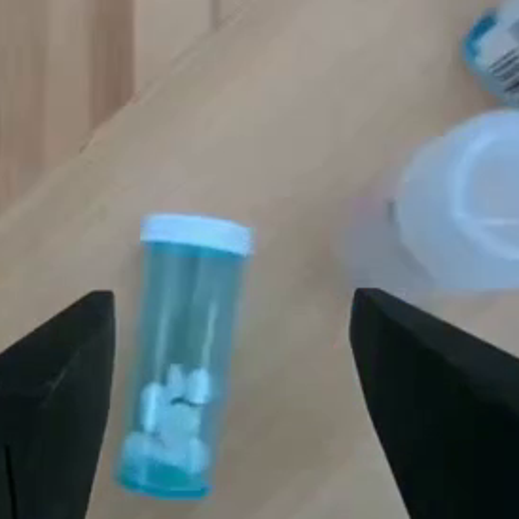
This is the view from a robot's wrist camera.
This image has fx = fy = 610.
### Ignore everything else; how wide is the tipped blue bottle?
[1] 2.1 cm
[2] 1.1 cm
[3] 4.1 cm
1

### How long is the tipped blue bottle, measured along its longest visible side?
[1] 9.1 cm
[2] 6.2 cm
2

